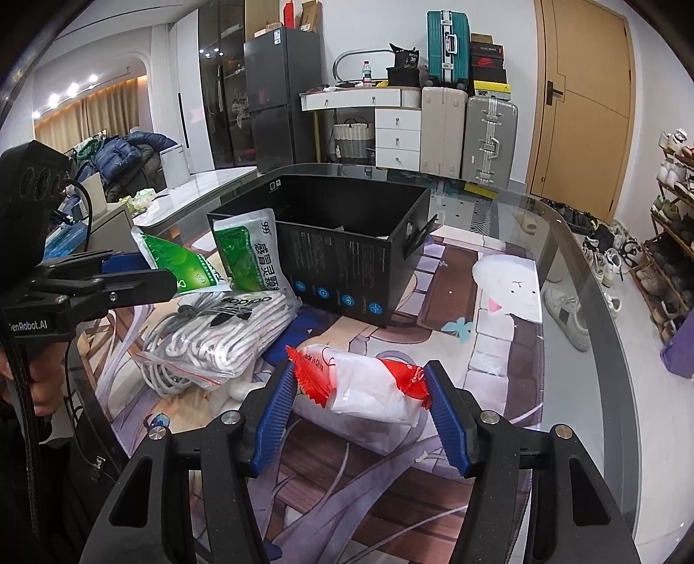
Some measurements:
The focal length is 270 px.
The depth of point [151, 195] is 91.5 cm.
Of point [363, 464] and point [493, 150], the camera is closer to point [363, 464].
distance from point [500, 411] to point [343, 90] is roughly 216.5 cm
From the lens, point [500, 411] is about 14.5 cm away.
